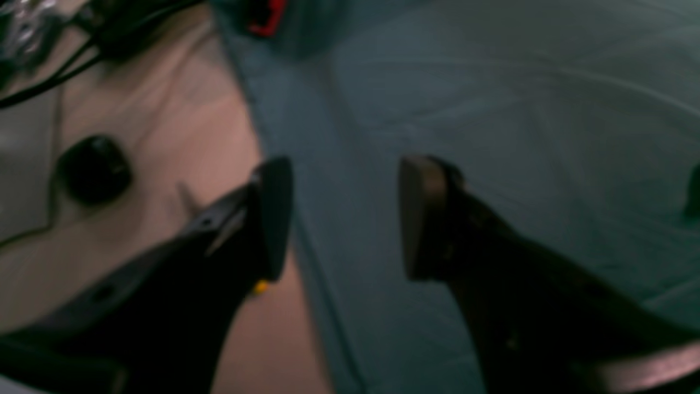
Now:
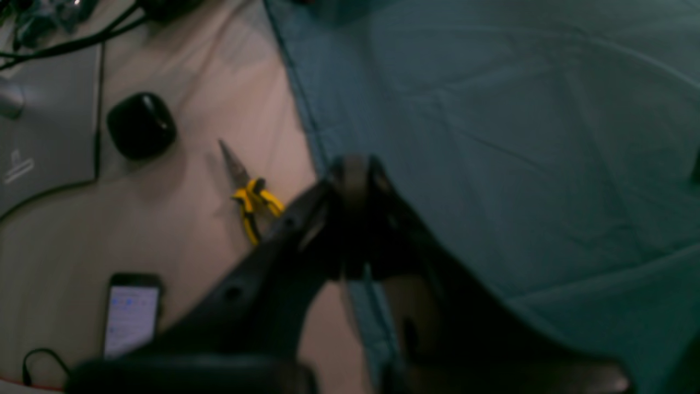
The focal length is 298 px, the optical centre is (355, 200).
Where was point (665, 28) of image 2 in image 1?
[638, 51]
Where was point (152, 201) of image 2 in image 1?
[108, 249]
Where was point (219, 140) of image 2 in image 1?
[179, 181]
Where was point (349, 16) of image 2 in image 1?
[312, 49]
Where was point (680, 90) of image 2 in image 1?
[658, 116]
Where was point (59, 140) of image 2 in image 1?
[13, 186]
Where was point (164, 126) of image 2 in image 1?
[117, 169]
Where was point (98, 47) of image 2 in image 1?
[56, 89]
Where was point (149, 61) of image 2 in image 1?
[106, 100]
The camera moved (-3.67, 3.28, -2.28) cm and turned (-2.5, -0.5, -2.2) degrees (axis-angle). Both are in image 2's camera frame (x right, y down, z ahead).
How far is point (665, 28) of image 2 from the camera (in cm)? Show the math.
Same point in image 1: (638, 51)
Lens distortion: too large to triangulate
Estimated depth ≈ 32.9 cm
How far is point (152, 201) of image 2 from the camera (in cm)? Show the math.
Same point in image 1: (108, 249)
Lens distortion: small
Without the rotation = (108, 249) rotated by (2.5, 0.5, 2.2) degrees = (112, 226)
Disparity in x = 112 − 152 = -40 px
Pixels from centre = 112 − 355 = -243 px
Depth = (focal length × move right − pixels from centre × move ahead) / disparity = (298 × (-3.67) − (-243) × (-2.28)) / (-40) = (-1093.66 − 554.04) / (-40) = -1647.7 / (-40) = 41.2 cm
